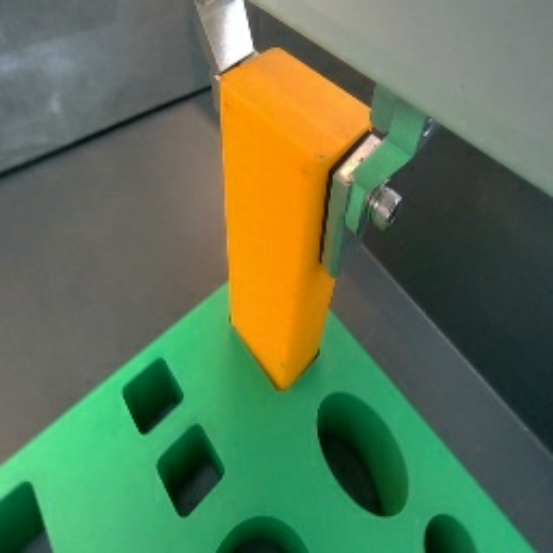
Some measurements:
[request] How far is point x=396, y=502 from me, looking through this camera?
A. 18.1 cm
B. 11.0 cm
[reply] A
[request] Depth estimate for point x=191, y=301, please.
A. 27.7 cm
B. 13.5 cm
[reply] A
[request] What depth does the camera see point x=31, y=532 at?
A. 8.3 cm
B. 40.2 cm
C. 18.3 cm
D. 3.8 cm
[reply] C
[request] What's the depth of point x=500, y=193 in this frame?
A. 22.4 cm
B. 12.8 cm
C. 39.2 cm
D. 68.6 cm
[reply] A
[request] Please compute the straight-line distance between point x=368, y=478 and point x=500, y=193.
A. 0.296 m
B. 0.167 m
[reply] B
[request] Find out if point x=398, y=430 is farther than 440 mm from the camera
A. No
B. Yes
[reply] A
